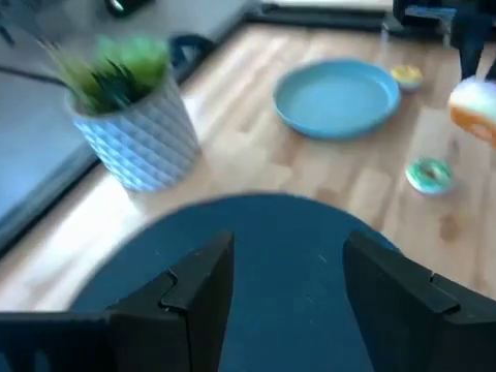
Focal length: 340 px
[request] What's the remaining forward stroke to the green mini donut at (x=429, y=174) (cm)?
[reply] 28.2 cm.
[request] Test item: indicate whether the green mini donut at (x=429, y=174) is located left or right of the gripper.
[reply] Right.
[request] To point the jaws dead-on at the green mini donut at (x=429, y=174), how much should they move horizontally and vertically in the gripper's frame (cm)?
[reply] 18.6 cm right, 6.3 cm down.
